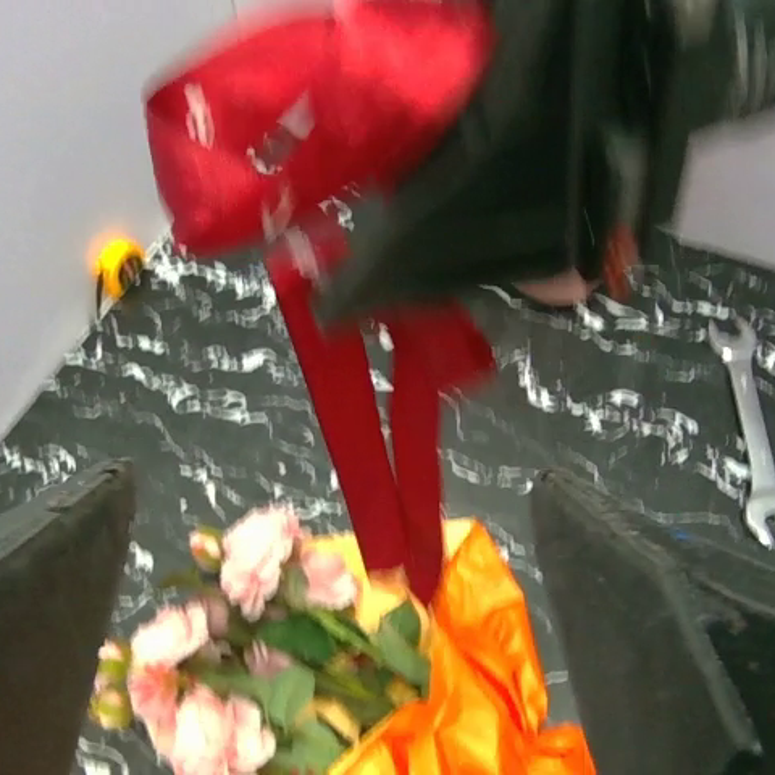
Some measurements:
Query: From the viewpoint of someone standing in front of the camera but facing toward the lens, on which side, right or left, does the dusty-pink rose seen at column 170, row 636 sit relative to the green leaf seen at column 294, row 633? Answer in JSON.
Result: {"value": "right"}
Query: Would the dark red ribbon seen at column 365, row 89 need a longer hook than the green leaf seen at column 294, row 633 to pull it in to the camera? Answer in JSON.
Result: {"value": "no"}
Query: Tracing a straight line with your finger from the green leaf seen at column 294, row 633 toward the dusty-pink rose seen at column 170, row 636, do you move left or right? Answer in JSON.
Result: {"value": "left"}
